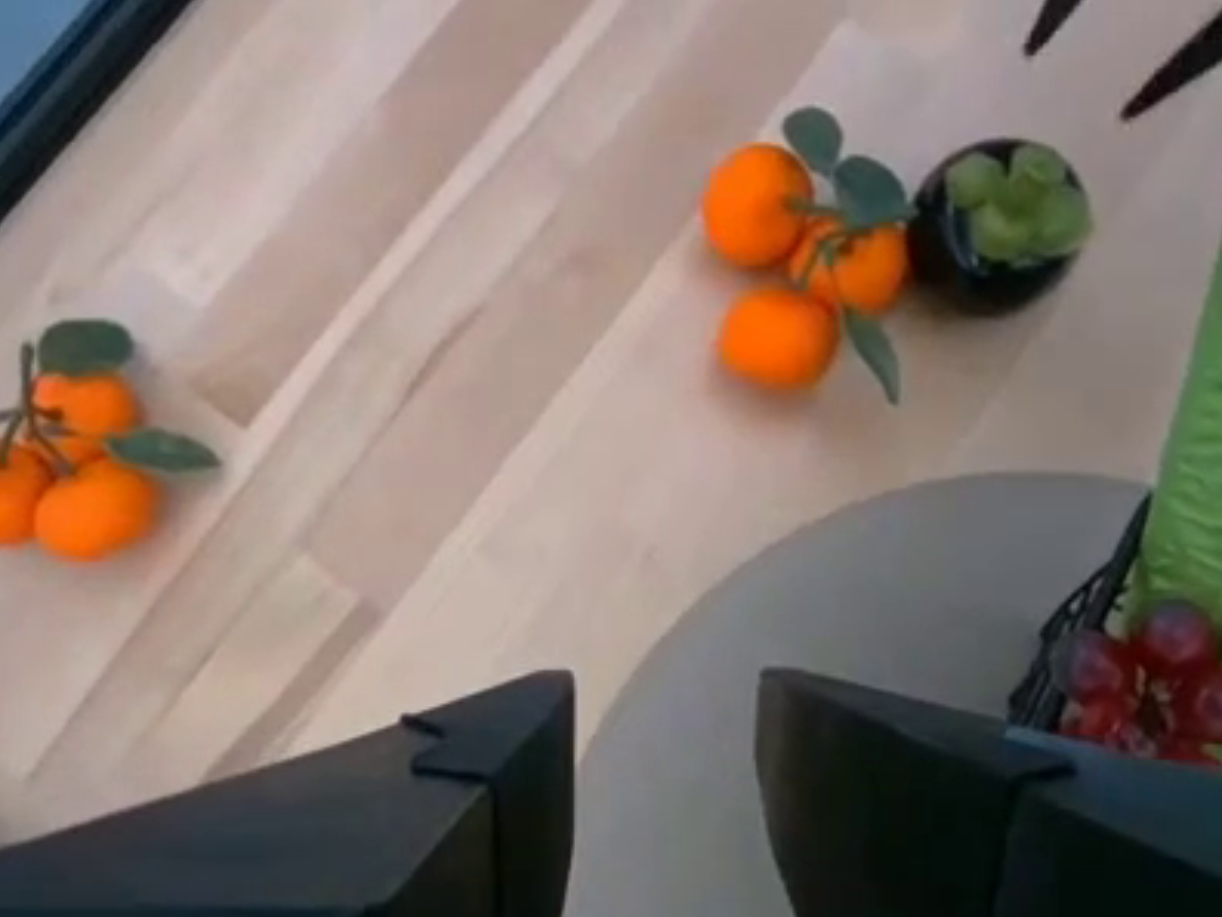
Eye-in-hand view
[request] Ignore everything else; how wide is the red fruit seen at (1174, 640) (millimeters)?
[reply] 18 mm
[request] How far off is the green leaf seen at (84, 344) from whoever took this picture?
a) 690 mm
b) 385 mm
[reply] b
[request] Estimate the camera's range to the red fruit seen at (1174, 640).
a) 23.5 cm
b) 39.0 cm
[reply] a
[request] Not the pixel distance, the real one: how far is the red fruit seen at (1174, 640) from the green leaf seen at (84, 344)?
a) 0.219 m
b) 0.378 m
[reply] b
